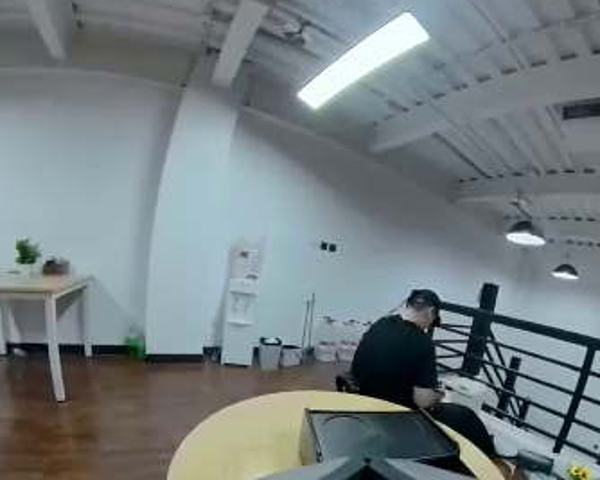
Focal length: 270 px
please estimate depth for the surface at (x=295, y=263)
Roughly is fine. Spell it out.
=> Three hundred eight centimetres
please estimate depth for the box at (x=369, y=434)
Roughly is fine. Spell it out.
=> Thirty-four centimetres
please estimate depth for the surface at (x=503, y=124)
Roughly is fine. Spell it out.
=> Two hundred forty-one centimetres
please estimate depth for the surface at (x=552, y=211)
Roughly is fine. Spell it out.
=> Three hundred fifty-two centimetres
